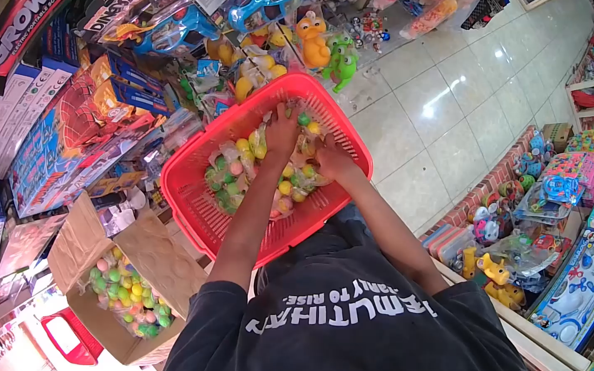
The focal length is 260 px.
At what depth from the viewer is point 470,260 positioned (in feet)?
3.531

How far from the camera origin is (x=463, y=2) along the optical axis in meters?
0.698

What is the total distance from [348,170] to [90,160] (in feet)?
1.700

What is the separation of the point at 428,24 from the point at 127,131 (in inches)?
44.88

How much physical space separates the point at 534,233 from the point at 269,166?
1.977 metres

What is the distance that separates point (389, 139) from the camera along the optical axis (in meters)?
1.367

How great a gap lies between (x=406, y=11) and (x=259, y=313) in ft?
5.580

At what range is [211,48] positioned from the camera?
2.078 ft

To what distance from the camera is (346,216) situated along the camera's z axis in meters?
0.635

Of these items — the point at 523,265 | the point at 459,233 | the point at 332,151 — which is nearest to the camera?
the point at 332,151

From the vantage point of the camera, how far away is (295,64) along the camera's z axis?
0.704 metres

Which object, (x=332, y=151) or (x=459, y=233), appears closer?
(x=332, y=151)

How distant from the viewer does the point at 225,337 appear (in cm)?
22.7

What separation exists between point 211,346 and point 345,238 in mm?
358

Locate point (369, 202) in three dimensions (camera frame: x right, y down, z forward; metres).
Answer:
(0.129, 0.032, 0.443)

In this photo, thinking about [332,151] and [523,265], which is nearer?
[332,151]

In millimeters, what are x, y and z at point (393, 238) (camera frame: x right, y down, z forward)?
(161, 91, 405)

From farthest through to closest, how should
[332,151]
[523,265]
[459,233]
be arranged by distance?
[459,233] > [523,265] > [332,151]

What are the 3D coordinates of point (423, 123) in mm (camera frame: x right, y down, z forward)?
(757, -366, 1369)

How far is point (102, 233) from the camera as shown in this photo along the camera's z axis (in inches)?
19.05

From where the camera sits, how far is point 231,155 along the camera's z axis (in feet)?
2.078

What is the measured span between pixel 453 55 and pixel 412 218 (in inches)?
46.36
